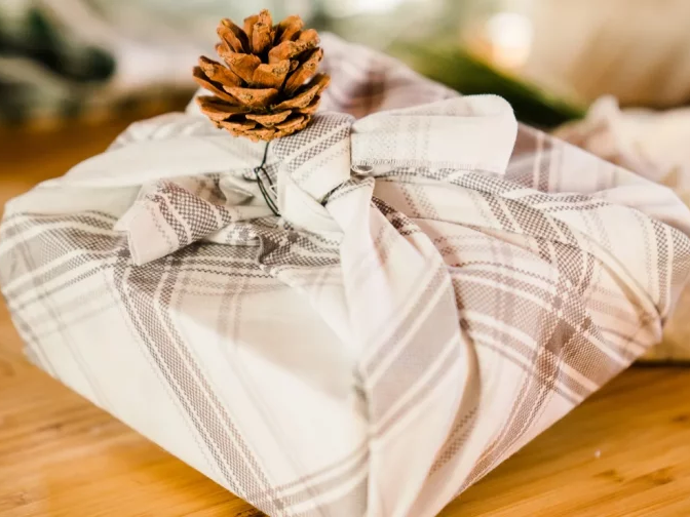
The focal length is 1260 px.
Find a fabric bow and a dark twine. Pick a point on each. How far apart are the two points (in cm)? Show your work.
Fabric bow: pixel (290, 165), depth ≈ 40.7 cm
Dark twine: pixel (266, 183), depth ≈ 42.4 cm
Offset across the image ≈ 1.0 cm
Depth offset = 42.4 − 40.7 = 1.7 cm
Total distance = √(offset across the image² + depth offset²) = √(1.0² + 1.7²) = 2.0 cm
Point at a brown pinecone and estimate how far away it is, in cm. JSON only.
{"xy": [262, 78], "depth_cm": 39.2}
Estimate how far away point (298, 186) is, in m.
0.408
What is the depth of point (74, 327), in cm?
43.2
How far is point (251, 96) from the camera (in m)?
0.394
